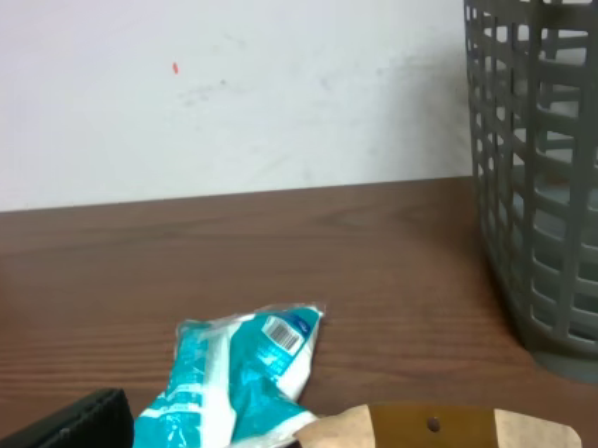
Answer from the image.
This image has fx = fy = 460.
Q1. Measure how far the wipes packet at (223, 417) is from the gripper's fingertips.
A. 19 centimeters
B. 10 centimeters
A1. A

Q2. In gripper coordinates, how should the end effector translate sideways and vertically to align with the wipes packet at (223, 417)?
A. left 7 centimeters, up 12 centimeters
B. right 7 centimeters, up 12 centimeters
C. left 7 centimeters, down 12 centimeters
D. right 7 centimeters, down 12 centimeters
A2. C

